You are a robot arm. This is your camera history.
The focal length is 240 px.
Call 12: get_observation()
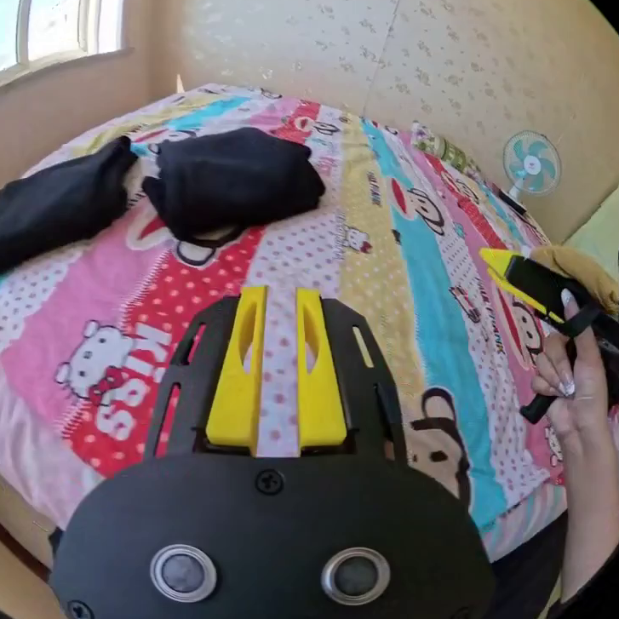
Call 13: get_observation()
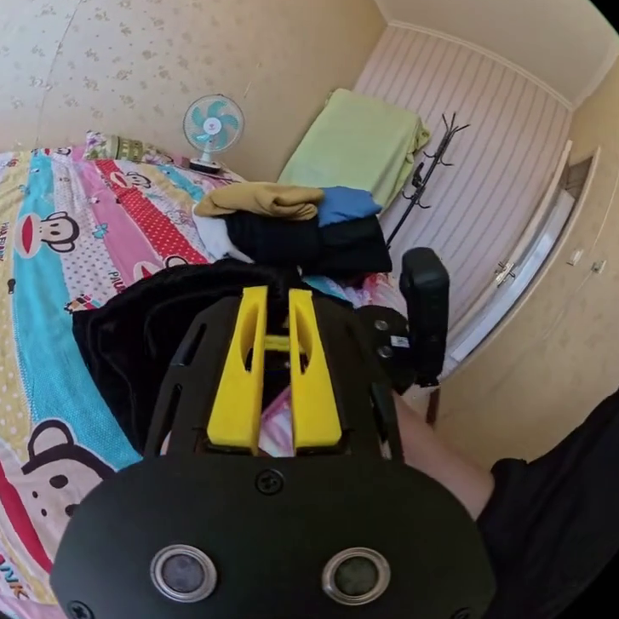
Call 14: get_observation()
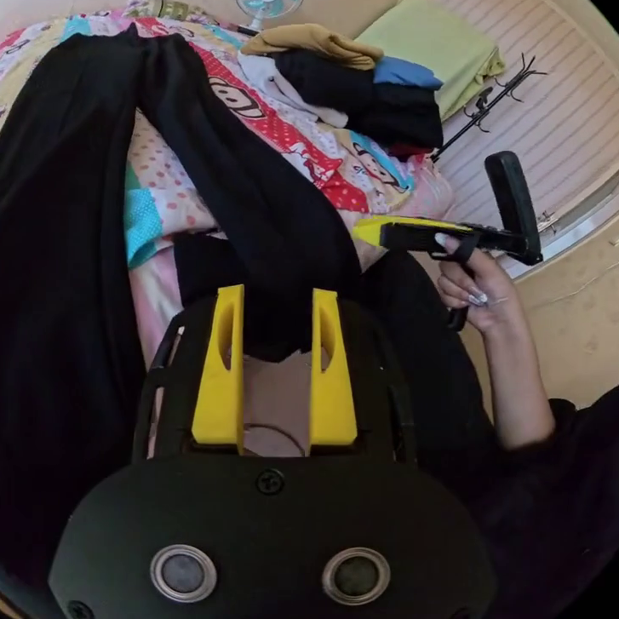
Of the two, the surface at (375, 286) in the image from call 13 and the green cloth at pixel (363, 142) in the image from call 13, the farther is the green cloth at pixel (363, 142) in the image from call 13.
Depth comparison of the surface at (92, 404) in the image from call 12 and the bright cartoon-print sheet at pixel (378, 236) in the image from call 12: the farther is the bright cartoon-print sheet at pixel (378, 236) in the image from call 12.
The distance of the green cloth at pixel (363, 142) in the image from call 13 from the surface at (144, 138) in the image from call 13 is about 1.624 m.
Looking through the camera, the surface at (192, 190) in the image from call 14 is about 0.193 m away.
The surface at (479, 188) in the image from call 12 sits 0.931 m from the camera.
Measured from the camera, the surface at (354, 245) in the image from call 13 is 0.671 m away.
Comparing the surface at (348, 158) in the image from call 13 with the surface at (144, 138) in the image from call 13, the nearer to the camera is the surface at (144, 138) in the image from call 13.
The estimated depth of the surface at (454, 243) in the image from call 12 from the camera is 0.489 m.
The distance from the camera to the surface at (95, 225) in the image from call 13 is 0.425 m.
